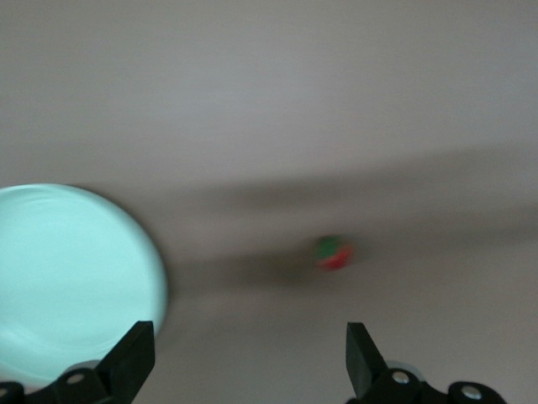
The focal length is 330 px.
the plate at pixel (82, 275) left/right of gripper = left
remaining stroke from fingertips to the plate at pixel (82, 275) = 0.15 m
